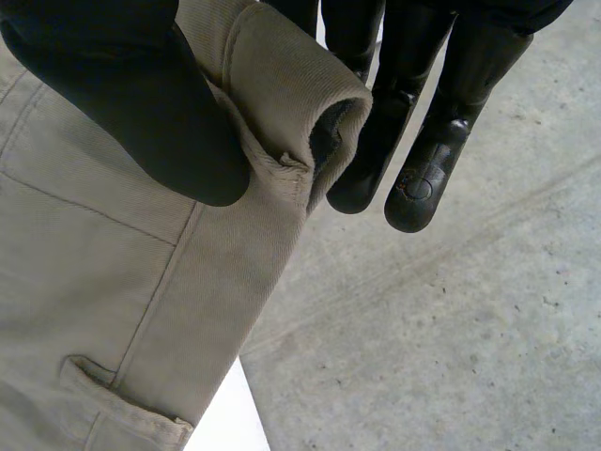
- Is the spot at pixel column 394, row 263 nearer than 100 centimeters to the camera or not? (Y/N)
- Y.
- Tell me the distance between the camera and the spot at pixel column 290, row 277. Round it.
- 80 centimeters.
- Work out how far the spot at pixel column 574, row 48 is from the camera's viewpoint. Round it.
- 83 centimeters.
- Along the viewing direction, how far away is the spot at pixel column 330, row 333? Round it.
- 73 centimeters.
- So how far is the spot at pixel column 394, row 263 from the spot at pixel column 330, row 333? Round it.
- 19 centimeters.
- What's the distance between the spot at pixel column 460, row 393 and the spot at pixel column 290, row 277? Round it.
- 38 centimeters.
